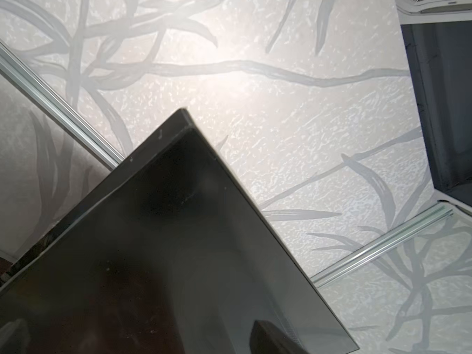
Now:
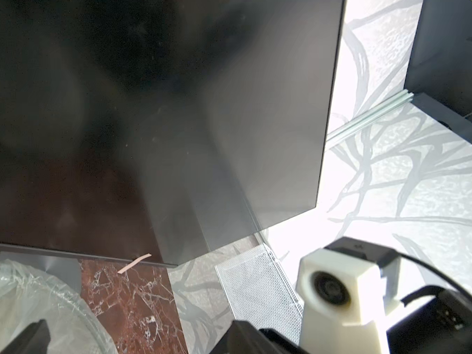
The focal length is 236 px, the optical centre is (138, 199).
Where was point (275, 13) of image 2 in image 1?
[232, 270]
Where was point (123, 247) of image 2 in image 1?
out of view
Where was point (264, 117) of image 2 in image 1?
[254, 309]
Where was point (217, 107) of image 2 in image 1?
[204, 311]
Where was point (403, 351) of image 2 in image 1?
out of view
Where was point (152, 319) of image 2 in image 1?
out of view
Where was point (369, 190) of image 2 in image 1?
[434, 316]
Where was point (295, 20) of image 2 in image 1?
[251, 270]
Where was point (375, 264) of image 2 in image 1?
out of view
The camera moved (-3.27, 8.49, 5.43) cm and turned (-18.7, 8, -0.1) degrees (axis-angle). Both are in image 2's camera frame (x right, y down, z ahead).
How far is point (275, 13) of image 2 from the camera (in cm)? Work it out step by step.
Same point in image 1: (232, 270)
Lens distortion: small, but non-square pixels can throw off triangulation
Estimated depth ≈ 12.9 cm
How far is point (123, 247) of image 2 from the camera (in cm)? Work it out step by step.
Same point in image 1: out of view, so can't triangulate
Estimated depth ≈ 40.0 cm
